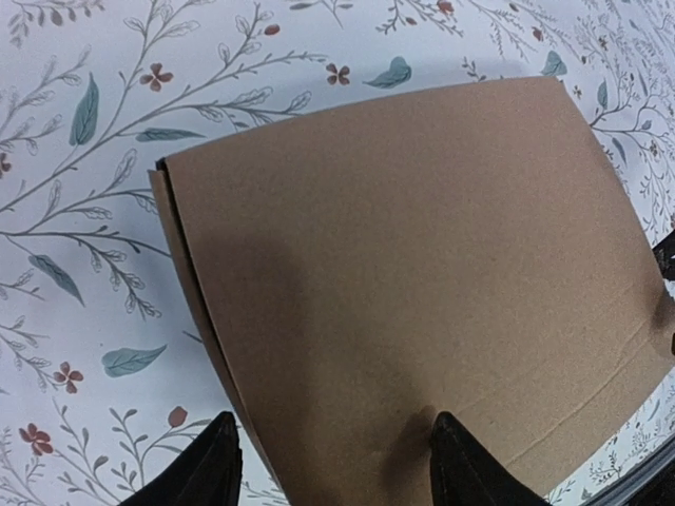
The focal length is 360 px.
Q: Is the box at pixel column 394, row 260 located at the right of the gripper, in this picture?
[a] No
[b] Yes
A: [b]
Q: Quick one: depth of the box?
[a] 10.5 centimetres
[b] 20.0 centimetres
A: [a]
